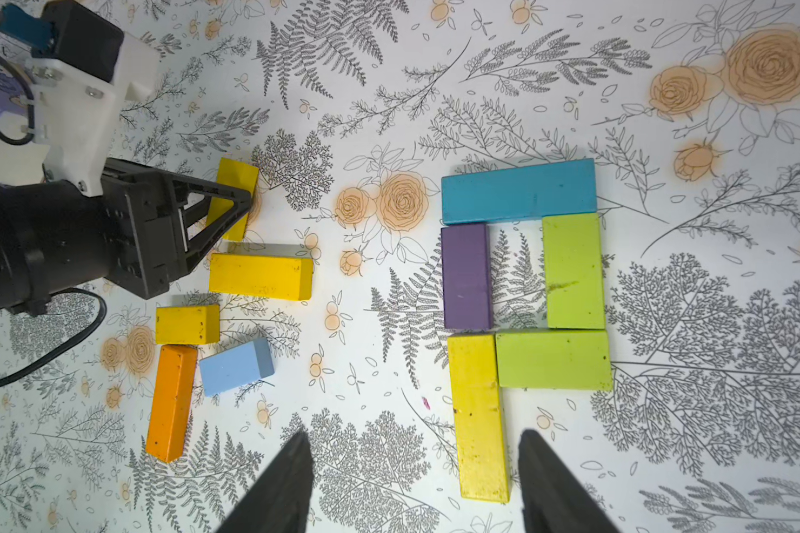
[request] Identify whether the teal block near (x=517, y=191) is left or right of the gripper in the image.
[reply] right
[request] From the fingertips, how far forward (along the gripper axis) is the long yellow block near (x=478, y=417)?
[reply] 9 cm
[request] Forward distance along the approach axis, fingertips to the purple block near (x=466, y=277)?
[reply] 13 cm
[request] Tell me if the tool tip is pointed at the long yellow block near (x=478, y=417) with no more than 5 cm of miss. Reply YES or NO.
[reply] NO
[request] How far should I advance the hand so its fingertips are level with the teal block near (x=517, y=191)?
[reply] 15 cm
[request] Which side would I find the purple block near (x=466, y=277) on relative to my fingers, left or right?
[reply] right
